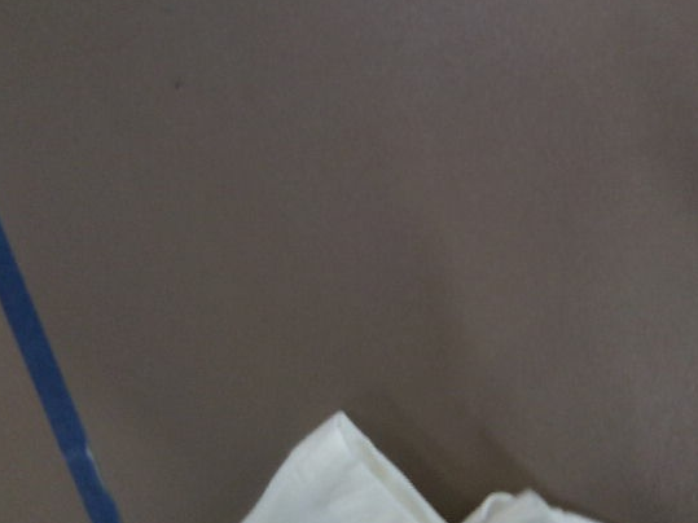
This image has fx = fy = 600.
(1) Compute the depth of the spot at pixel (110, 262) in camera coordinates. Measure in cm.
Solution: 18.8
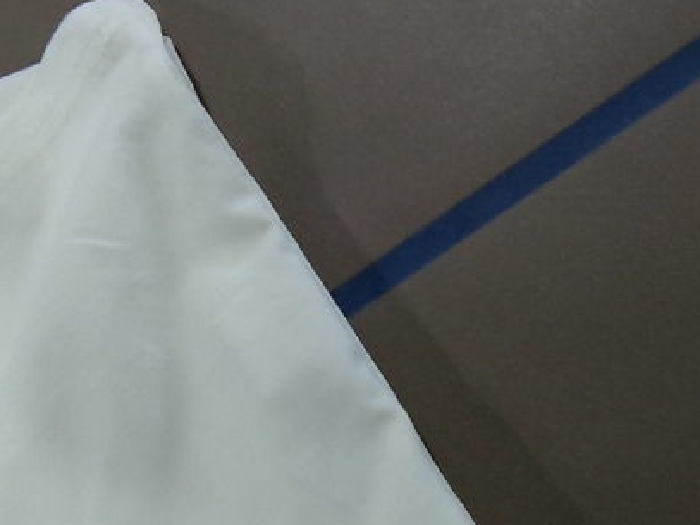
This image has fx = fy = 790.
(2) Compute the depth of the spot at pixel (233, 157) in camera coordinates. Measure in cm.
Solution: 24.7
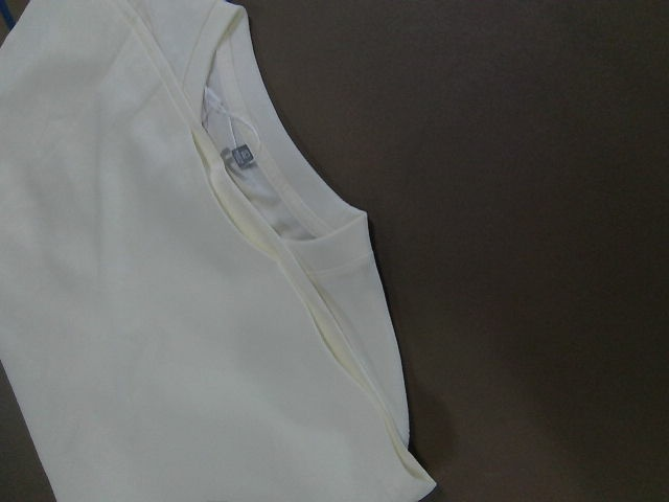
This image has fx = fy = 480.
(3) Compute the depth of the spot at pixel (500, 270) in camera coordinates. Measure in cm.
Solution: 23.6
